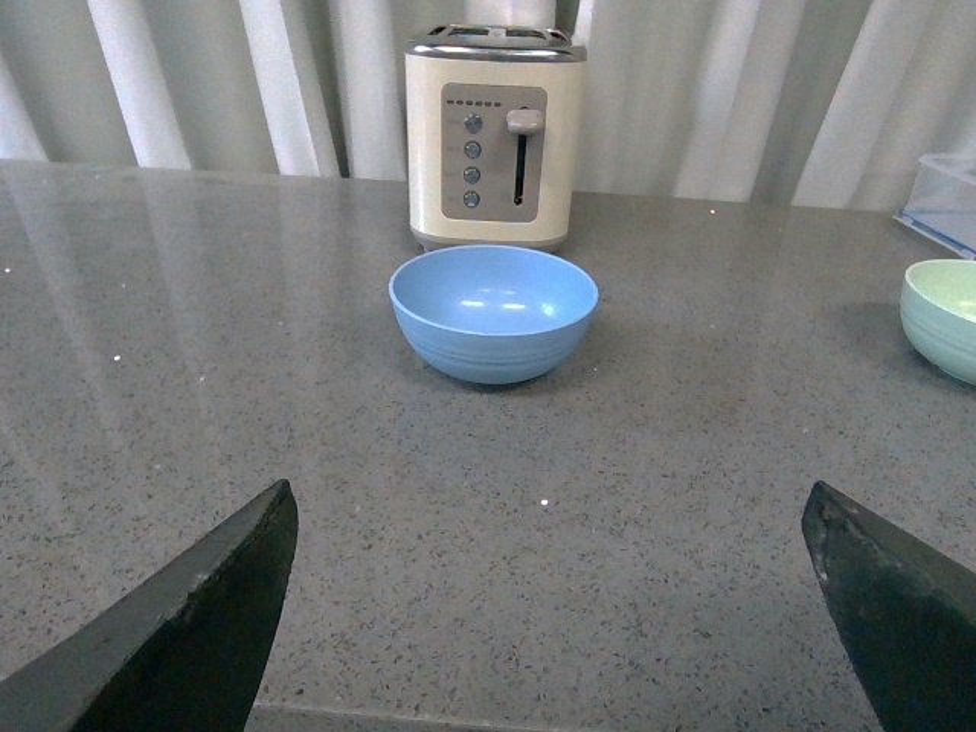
how far till the fingertips are even with the blue bowl at pixel (x=493, y=313)
0.348 m
What left-right shift would put the TCP in line with the blue bowl at pixel (x=493, y=313)?
0.004 m left
